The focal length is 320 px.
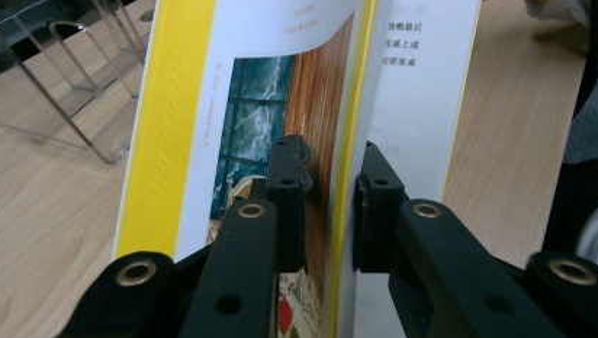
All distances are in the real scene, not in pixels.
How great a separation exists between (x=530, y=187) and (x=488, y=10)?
24.0 cm

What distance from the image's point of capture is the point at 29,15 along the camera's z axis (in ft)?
0.86

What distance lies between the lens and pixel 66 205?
24.3cm

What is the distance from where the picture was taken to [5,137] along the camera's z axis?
315mm

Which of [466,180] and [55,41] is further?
[55,41]

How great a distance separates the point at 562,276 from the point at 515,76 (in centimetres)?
26.7

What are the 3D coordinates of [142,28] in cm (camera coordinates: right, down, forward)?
(-21.7, -19.6, 43.8)

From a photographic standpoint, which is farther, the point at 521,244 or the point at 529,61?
the point at 529,61

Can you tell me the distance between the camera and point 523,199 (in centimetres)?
19.1

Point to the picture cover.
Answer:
(247, 106)

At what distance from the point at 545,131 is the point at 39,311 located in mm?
353

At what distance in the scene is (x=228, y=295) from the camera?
52 mm

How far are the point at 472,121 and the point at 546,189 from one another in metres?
0.07

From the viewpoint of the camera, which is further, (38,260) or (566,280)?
(38,260)

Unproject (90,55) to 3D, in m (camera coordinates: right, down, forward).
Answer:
(-0.270, -0.147, 0.408)

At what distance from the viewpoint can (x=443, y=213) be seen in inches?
2.91

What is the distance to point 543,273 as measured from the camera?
0.06 meters

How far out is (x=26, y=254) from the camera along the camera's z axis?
219 millimetres
